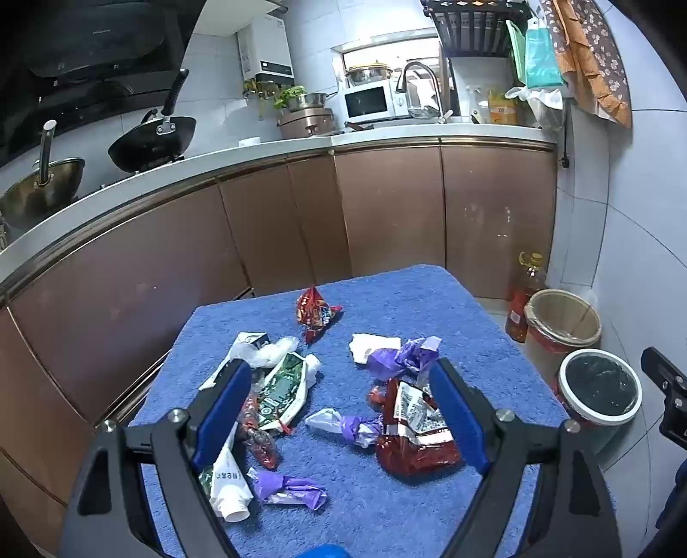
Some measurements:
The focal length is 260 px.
[INFO] range to pixel 289,268: 88.0 centimeters
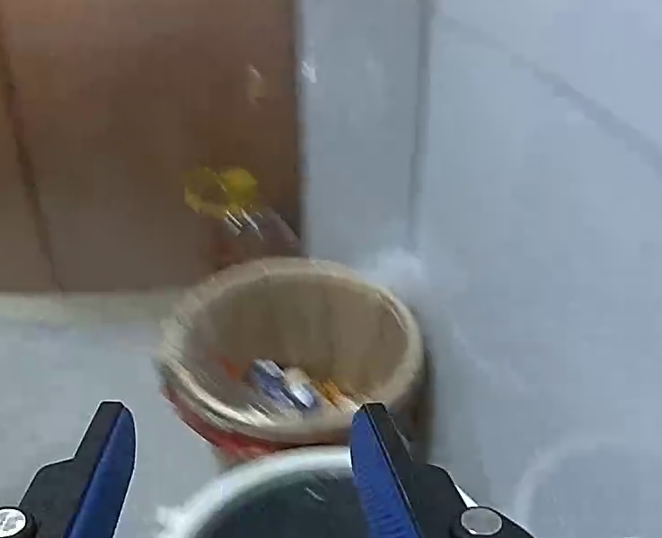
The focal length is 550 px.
[INFO] range to pixel 593,460: 26.8 centimeters
